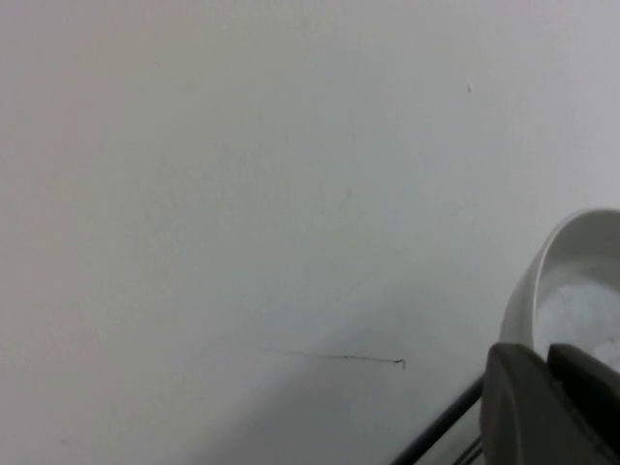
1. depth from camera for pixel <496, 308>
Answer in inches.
About 17 inches.
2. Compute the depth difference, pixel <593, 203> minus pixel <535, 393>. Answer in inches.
About 16 inches.
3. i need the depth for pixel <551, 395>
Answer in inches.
About 4 inches.
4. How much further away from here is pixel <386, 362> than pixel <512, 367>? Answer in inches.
About 11 inches.
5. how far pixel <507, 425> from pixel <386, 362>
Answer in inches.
About 12 inches.
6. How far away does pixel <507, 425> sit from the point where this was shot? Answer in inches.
About 4 inches.
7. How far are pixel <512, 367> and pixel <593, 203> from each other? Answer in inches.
About 18 inches.
